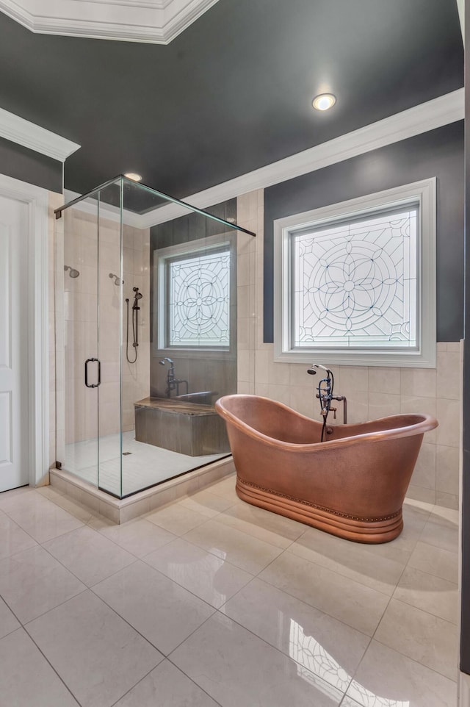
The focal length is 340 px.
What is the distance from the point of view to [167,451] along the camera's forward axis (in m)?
2.96

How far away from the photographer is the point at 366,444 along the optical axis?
1.83 m

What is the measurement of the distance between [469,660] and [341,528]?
5.16 feet

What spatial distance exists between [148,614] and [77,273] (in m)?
2.47

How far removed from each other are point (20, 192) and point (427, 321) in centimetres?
314

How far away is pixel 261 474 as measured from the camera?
228 centimetres

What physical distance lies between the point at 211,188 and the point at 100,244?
1476 millimetres

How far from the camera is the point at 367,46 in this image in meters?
1.85

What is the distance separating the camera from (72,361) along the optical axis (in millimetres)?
2832

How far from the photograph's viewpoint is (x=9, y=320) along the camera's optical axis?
261 centimetres

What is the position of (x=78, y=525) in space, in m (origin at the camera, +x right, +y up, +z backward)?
(-0.97, -1.06, -2.08)

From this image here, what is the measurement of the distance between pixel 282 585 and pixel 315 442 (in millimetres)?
1157

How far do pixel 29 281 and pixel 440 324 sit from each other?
308cm

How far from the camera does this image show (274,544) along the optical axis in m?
1.90

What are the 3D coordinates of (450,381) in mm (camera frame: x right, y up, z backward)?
(1465, -192, -2295)

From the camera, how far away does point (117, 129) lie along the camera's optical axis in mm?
2572

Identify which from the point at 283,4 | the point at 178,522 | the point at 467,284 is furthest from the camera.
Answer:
the point at 178,522

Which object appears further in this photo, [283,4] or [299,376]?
[299,376]

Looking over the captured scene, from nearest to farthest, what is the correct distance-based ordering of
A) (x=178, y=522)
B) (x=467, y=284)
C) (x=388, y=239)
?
(x=467, y=284)
(x=178, y=522)
(x=388, y=239)

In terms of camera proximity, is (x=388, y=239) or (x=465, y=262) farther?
(x=388, y=239)

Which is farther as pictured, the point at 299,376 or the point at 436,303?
the point at 299,376

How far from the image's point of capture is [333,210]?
110 inches

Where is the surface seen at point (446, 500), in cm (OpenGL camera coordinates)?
(146, -101, -234)
